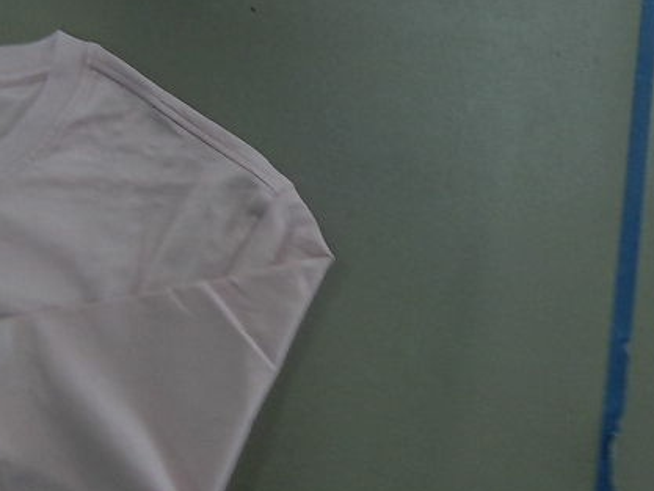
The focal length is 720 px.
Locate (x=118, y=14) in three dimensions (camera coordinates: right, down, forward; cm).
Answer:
(-11.5, -12.7, 39.2)

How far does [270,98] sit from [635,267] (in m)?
0.206

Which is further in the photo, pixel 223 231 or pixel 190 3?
pixel 190 3

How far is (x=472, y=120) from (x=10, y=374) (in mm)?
264

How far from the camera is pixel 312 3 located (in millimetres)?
392

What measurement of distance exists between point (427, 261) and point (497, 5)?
0.488 feet

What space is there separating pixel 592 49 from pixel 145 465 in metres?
0.311

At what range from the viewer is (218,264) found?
36.5 cm

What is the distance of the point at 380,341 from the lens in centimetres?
35.8

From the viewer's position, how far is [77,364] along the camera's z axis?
356 millimetres

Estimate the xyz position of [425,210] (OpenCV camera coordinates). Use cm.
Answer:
(5.0, -1.8, 37.0)

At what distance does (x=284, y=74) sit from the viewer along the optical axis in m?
0.384

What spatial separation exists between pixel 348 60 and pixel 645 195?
0.555 feet

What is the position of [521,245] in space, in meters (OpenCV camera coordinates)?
(0.098, 0.000, 0.366)

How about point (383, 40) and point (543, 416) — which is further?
point (383, 40)

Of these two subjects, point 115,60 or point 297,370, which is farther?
point 115,60

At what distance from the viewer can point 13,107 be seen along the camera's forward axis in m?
0.381

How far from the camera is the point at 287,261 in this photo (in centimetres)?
36.5

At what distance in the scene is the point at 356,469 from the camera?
347 millimetres

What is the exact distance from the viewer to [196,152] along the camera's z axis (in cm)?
37.5

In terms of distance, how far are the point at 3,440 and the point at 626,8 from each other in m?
0.389
